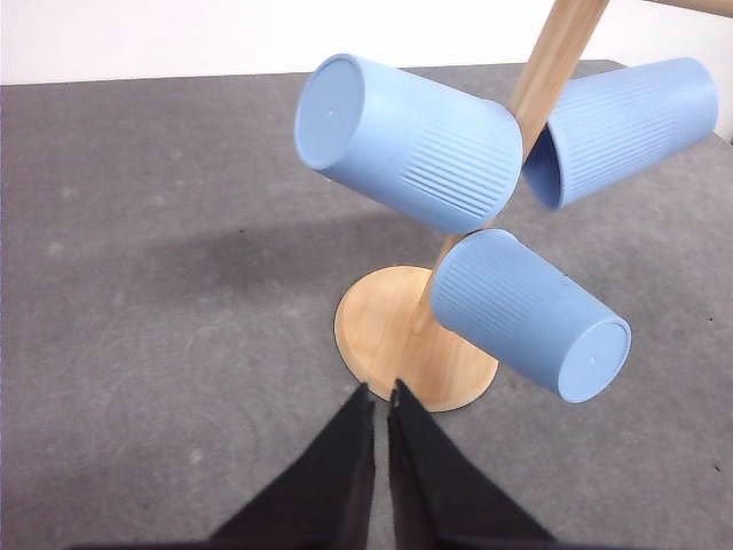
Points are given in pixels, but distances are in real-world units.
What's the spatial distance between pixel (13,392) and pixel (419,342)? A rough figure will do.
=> 31 centimetres
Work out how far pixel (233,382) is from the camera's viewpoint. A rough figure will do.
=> 41 centimetres
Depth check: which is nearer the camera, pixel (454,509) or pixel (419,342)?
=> pixel (454,509)
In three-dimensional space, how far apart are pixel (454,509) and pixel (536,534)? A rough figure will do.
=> 1 centimetre
